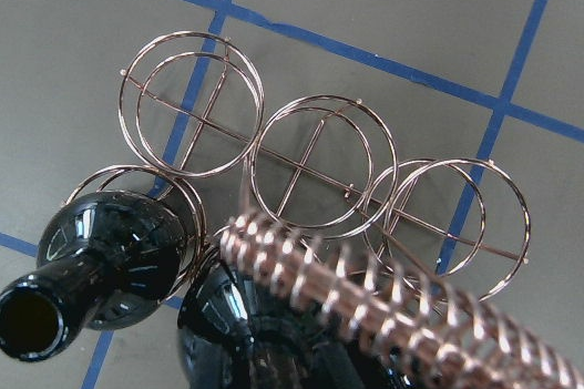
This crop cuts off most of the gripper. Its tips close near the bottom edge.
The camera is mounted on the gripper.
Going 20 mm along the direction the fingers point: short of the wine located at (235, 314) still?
Yes
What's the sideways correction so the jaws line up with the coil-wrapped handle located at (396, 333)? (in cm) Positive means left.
-4
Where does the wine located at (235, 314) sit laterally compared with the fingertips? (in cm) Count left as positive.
1
